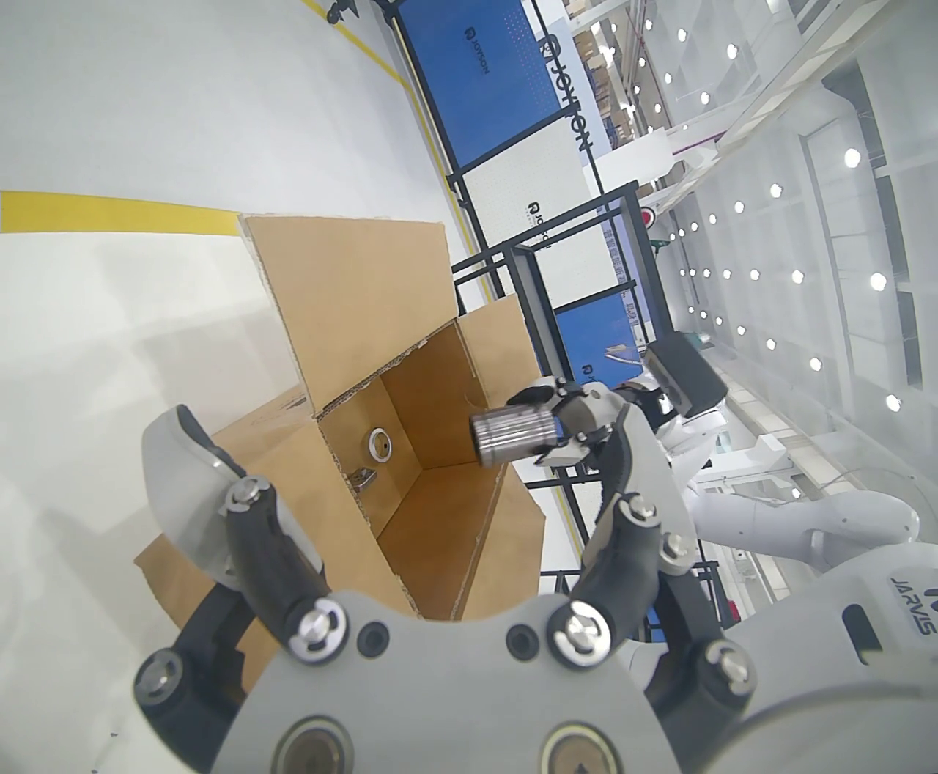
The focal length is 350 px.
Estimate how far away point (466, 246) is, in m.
2.992
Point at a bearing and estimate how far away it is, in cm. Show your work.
Pixel: (508, 437)
Edges: (473, 442), (559, 422)
Size in pixels = √((559 − 473)² + (442 − 422)²) = 88 px
True size ≈ 8.2 cm
Distance = focal length × true size / size in pixels = 350 × 8.2 / 88 = 32.6 cm
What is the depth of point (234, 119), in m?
1.236
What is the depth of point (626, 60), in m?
4.046
